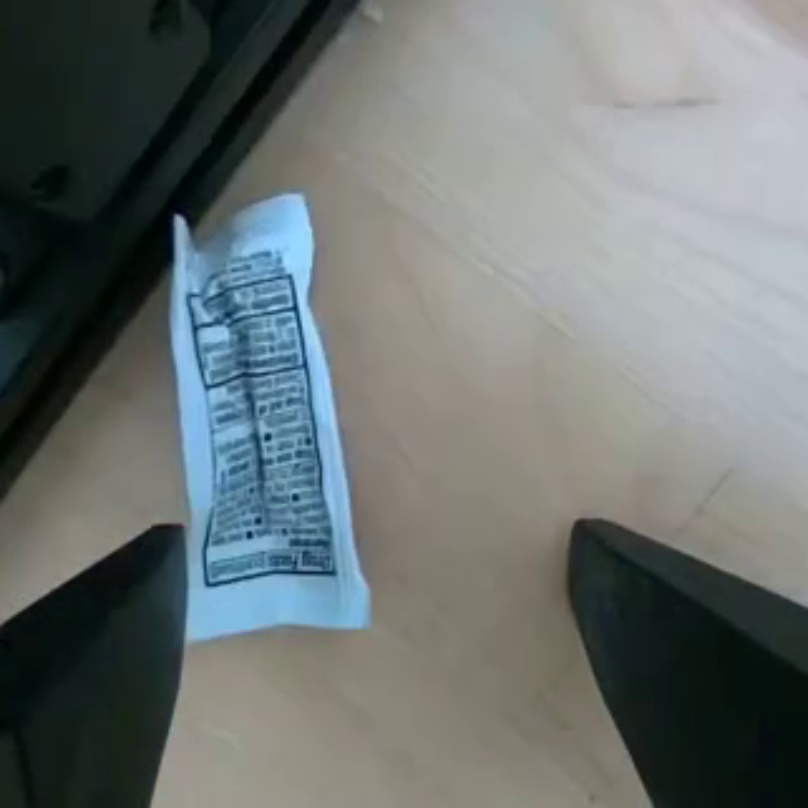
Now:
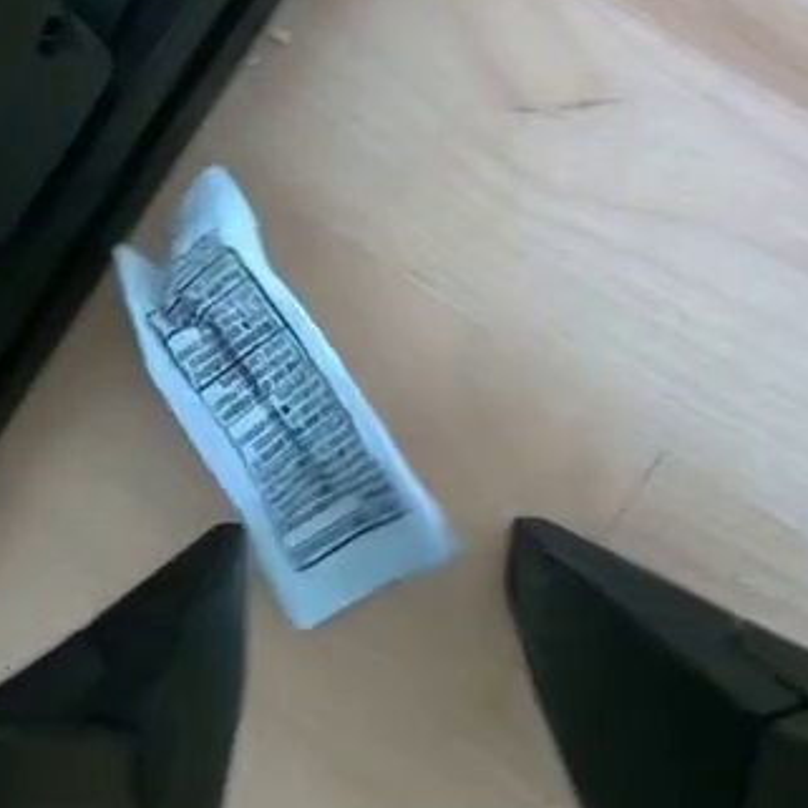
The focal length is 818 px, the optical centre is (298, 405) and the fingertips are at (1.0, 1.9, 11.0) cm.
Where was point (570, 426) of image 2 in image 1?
[641, 431]
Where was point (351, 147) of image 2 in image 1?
[434, 131]
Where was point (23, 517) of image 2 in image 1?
[89, 480]
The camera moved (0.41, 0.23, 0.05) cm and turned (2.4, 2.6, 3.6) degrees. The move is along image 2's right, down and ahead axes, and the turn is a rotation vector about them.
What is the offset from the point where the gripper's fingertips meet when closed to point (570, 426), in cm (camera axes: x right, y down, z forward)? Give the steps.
In image 1: (641, 431)
Lens distortion: small
Corrected for the turn = (641, 431) rotated by (-2.4, -2.6, -3.6) degrees = (601, 444)
Parallax in x = 601 - 570 = 31 px
Pixels from centre = 601 - 298 = 303 px
Depth = (focal length × move right - pixels from centre × move ahead) / parallax = (818 × 0.41 - 303 × 0.05) / 31 = (335.38 - 15.15) / 31 = 320.23 / 31 = 10.3 cm
Right of the camera = (x - centre x) × depth / focal length = (570 - 298) × 10.3 / 818 = 3.4 cm
Down from the camera = (y - centre y) × depth / focal length = (426 - 405) × 10.3 / 818 = 0.3 cm
From the fingertips = (right, down, depth) - fingertips = (3.4, 0.3, 10.3) - (1.0, 1.9, 11.0) = (2.4, -1.6, -0.7) cm
Is that point where the fingertips would close? maybe
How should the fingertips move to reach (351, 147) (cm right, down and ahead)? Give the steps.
In image 1: (434, 131)
Lens distortion: small
Corrected for the turn = (434, 131) rotated by (-2.4, -2.6, -3.6) degrees = (379, 163)
Parallax in x = 379 - 351 = 28 px
Pixels from centre = 379 - 298 = 81 px
Depth = (focal length × move right - pixels from centre × move ahead) / parallax = (818 × 0.41 - 81 × 0.05) / 28 = (335.38 - 4.05) / 28 = 331.33 / 28 = 11.8 cm
Right of the camera = (x - centre x) × depth / focal length = (351 - 298) × 11.8 / 818 = 0.8 cm
Down from the camera = (y - centre y) × depth / focal length = (147 - 405) × 11.8 / 818 = -3.7 cm
From the fingertips = (right, down, depth) - fingertips = (0.8, -3.7, 11.8) - (1.0, 1.9, 11.0) = (-0.2, -5.6, 0.8) cm
Is that point where the fingertips would close? no
